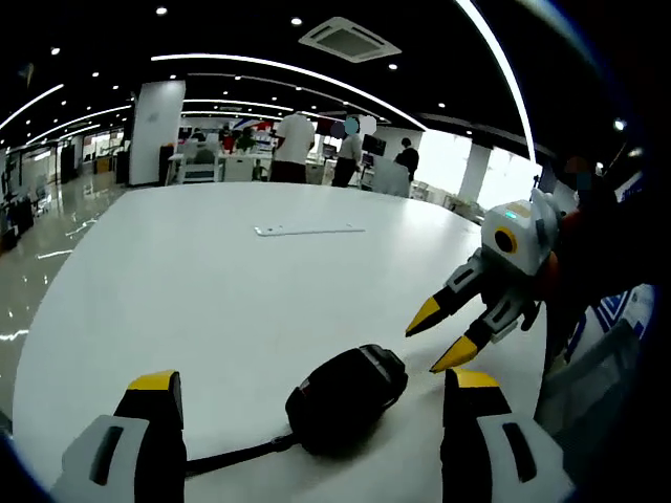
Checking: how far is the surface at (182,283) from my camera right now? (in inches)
10.6 in
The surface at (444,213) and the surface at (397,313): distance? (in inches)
54.8 in
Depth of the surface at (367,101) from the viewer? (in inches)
181.5 in
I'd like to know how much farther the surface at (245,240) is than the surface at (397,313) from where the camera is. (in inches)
4.6 in
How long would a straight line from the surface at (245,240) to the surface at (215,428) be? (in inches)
14.0 in
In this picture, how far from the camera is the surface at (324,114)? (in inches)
228.2 in
